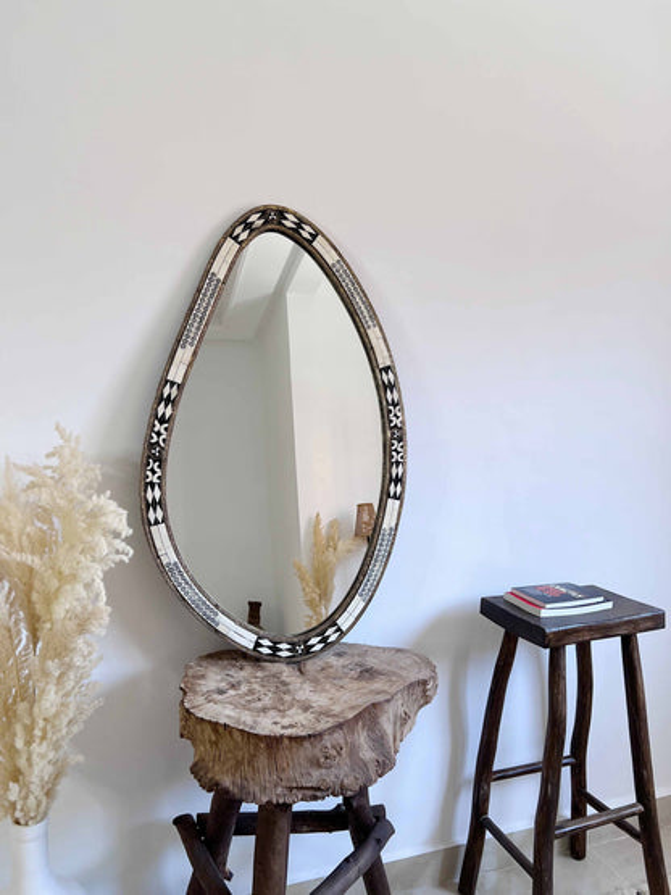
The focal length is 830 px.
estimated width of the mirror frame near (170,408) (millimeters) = 492
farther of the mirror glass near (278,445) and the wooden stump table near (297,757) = mirror glass
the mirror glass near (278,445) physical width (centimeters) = 41.0
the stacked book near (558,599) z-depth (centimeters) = 168.3
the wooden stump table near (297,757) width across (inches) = 17.3
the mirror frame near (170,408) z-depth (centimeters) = 154.6
